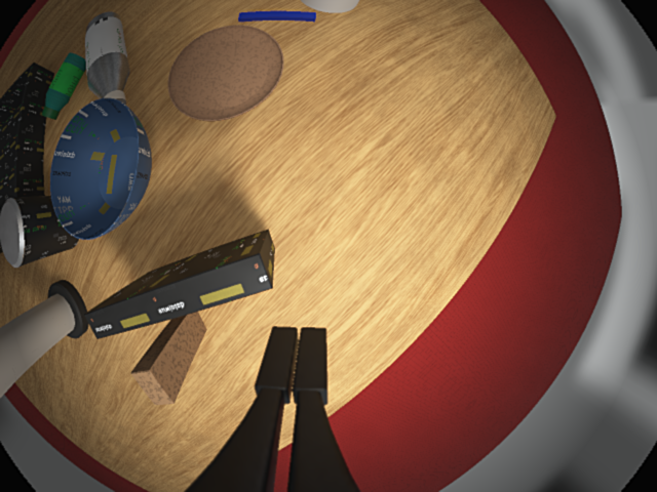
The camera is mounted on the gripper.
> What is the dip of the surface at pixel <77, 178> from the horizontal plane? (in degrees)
66
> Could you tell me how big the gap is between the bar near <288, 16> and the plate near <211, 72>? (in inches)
0.8
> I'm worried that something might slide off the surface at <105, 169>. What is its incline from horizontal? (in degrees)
1
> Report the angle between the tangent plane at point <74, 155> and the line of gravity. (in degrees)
19
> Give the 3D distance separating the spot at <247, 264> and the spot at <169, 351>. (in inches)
4.9
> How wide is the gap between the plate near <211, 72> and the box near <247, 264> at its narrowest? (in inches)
4.9
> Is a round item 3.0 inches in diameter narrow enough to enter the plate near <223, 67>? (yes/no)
yes
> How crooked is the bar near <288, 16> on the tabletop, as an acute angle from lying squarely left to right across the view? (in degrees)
1
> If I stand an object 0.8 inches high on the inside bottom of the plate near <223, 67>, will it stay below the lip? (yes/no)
no
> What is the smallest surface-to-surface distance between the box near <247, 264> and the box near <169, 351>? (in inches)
1.3
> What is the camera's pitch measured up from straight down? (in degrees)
16
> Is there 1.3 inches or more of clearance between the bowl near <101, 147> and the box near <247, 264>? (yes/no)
yes
